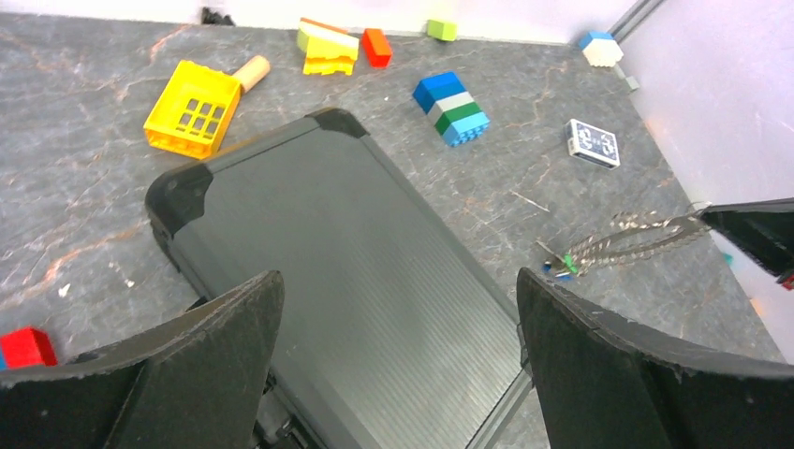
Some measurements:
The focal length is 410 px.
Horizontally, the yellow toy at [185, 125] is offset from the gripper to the left.
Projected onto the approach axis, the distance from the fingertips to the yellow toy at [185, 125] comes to 27.6 centimeters.
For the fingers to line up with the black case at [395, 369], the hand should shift 0.4 centimeters left.
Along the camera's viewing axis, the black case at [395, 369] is 31.2 centimeters out.
